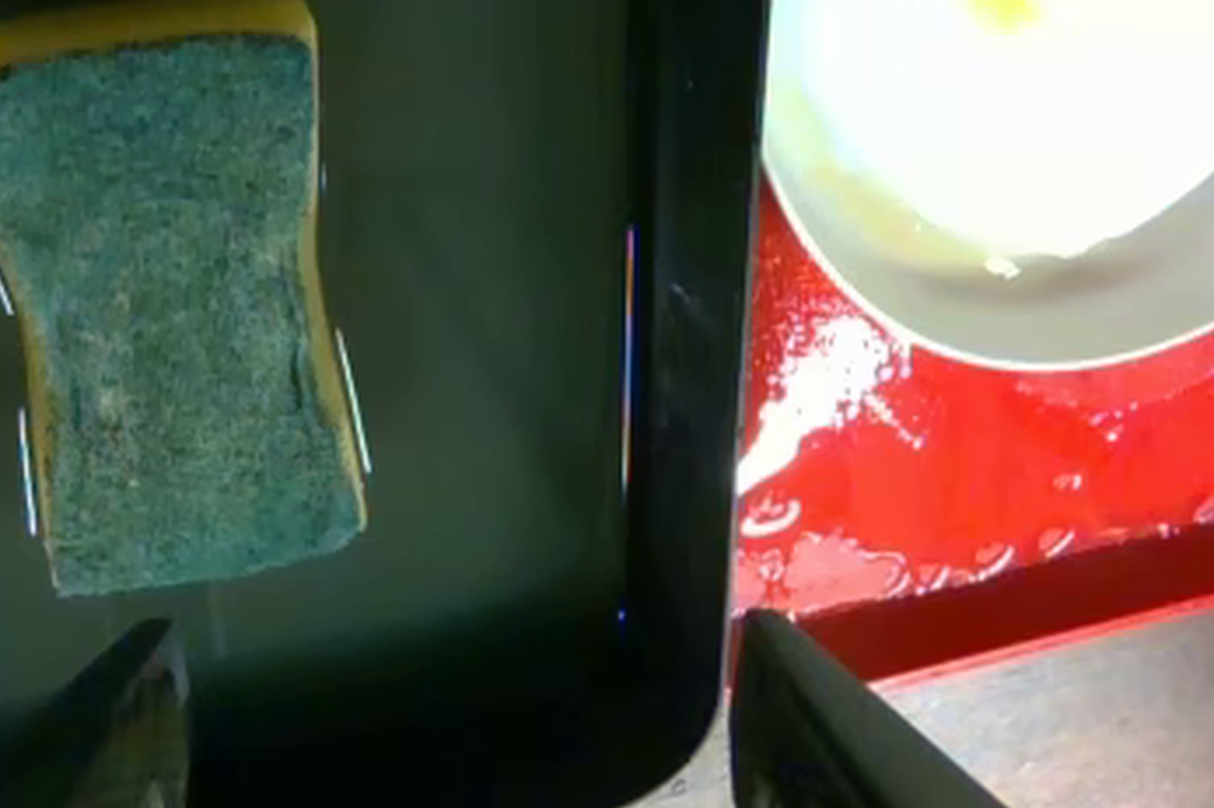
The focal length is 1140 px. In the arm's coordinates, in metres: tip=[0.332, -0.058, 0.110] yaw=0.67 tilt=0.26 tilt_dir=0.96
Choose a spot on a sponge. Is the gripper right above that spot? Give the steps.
Sponge: pixel (169, 309)
Spot straight below the gripper: (314, 268)
Gap right in the image: about -0.022 m
Gap up in the image: about -0.004 m
Image right, in the arm's axes = (cos(yaw), sin(yaw)) = (cos(0.67), sin(0.67)) = (0.784, 0.621)
Image up, in the arm's axes = (-sin(yaw), cos(yaw)) = (-0.621, 0.784)
Move = gap right * image right + gap up * image up = -0.022 * (0.784, 0.621) + (-0.004) * (-0.621, 0.784) = (-0.015, -0.017) m
New position = tip + move = (0.332, -0.058) + (-0.015, -0.017) = (0.317, -0.075) m
Length of the move = sqrt((-0.015)^2 + (-0.017)^2) = 0.023 m
Lined up (within 0.02 m)? 0.023 >= 0.02, so no
